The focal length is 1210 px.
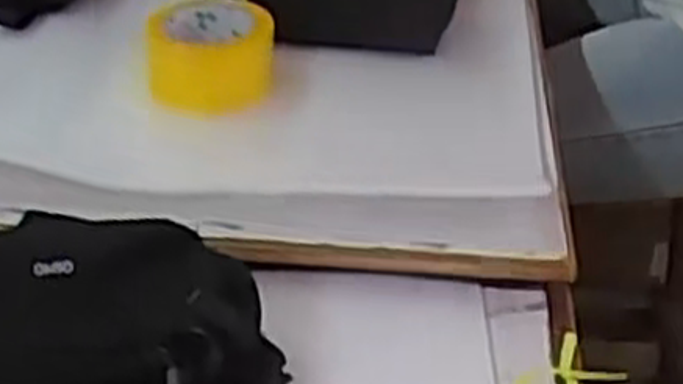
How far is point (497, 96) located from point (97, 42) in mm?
356

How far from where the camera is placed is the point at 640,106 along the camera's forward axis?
1274mm

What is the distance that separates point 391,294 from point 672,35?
0.619 m

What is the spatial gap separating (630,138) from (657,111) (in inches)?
1.68

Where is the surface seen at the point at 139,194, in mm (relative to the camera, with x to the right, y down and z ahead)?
(-152, 2, 905)

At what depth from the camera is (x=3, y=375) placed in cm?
69.8

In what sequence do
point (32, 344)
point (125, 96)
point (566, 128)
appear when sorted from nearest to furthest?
point (32, 344) < point (125, 96) < point (566, 128)

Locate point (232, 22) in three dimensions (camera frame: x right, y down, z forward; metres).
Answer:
(-0.097, -0.150, 1.071)

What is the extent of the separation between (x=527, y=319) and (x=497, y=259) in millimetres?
49

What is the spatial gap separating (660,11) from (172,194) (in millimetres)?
709

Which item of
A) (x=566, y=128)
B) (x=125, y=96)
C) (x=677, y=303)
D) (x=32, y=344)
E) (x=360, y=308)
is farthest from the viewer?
(x=677, y=303)

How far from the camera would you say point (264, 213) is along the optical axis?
2.919 feet

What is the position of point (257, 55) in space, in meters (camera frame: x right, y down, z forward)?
(-0.072, -0.117, 1.035)

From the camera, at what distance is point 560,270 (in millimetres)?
890

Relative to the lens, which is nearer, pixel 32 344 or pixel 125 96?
pixel 32 344

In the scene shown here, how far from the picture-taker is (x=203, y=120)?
3.369 ft

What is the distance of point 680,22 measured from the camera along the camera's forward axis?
1349 mm

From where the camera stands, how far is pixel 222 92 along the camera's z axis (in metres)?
1.051

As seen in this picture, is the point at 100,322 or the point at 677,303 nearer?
the point at 100,322

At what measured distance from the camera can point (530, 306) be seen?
2.953ft

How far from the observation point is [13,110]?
36.27 inches

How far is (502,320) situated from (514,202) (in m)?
0.087

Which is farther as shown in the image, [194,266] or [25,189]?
[25,189]
